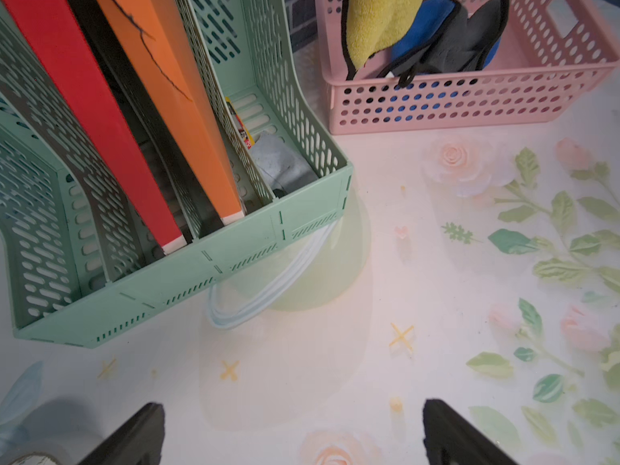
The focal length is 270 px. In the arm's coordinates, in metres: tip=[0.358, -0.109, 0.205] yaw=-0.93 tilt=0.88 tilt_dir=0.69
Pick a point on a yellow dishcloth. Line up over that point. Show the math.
Yellow dishcloth: pixel (380, 14)
Where the gripper would land: (305, 381)
Offset right in the image ≈ 0.079 m
Offset up in the image ≈ 0.302 m
Image right, in the arm's axes = (cos(yaw), sin(yaw)) = (cos(-0.93), sin(-0.93)) = (0.598, -0.802)
Image up, in the arm's axes = (-sin(yaw), cos(yaw)) = (0.802, 0.598)
Move = offset right × image right + offset up × image up = 0.079 × (0.598, -0.802) + 0.302 × (0.802, 0.598) = (0.289, 0.117) m
Target = tip + move = (0.358, -0.109) + (0.289, 0.117) = (0.647, 0.008) m
Distance to move = √(0.289² + 0.117²) = 0.312 m
Lined up to begin with (within 0.02 m)? 0.312 ≥ 0.02, so no
